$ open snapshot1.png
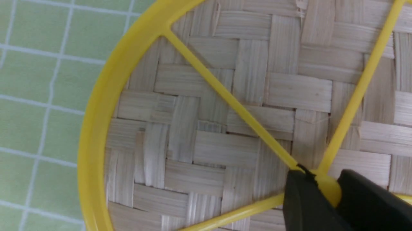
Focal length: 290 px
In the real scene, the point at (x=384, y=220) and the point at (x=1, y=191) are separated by 9.5 inches, point to point.
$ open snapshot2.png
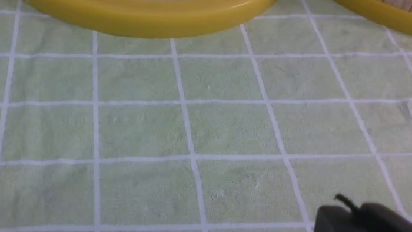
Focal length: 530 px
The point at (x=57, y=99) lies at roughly 10.8 inches from the camera.
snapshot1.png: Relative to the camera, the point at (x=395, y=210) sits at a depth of 3.4 inches.
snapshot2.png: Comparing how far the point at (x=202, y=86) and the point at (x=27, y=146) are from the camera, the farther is the point at (x=202, y=86).
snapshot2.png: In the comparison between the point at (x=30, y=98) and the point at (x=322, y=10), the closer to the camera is the point at (x=30, y=98).
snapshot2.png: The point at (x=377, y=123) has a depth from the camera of 11.9 inches.
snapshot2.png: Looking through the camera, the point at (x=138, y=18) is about 12.4 inches away.
